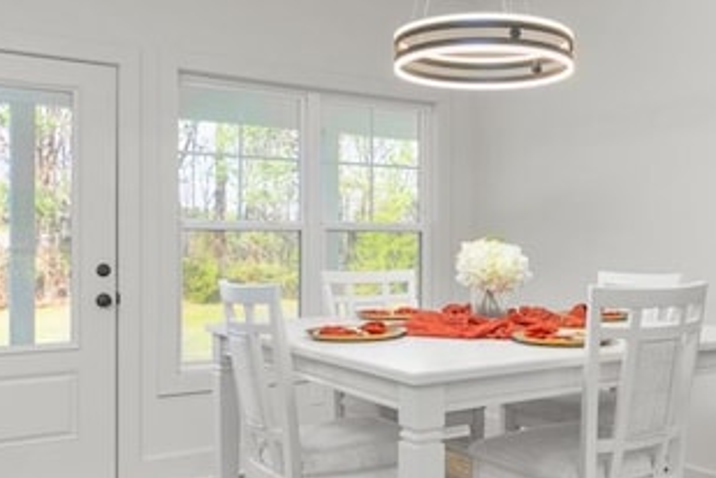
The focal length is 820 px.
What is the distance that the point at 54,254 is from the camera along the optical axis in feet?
12.9

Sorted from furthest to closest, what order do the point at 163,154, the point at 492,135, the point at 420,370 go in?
the point at 492,135 > the point at 163,154 > the point at 420,370

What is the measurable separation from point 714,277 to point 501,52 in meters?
1.56

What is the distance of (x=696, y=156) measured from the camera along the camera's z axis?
3.53 metres

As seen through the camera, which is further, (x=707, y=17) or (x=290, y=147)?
(x=290, y=147)

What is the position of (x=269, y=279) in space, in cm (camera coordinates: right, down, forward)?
(-44, 21, 441)

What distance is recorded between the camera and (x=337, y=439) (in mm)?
2348

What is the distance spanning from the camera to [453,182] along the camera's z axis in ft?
16.1

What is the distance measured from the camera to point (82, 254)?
3971 millimetres

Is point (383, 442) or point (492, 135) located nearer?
point (383, 442)

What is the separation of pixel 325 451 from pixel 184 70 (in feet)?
8.20

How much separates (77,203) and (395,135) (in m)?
1.78

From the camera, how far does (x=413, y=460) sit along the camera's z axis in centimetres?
181

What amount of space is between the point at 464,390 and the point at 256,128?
111 inches

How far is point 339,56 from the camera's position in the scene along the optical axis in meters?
4.56

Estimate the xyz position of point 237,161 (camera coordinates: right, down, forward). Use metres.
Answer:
(-0.60, -0.40, 4.38)

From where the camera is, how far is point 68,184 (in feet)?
13.0

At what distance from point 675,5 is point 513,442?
2390mm

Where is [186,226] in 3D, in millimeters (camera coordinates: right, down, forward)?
(-824, -61, 4224)

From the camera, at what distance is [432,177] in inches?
192

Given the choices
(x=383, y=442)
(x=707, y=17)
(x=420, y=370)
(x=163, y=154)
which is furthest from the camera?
(x=163, y=154)

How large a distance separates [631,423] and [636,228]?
2060 millimetres

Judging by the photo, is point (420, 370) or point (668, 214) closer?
point (420, 370)
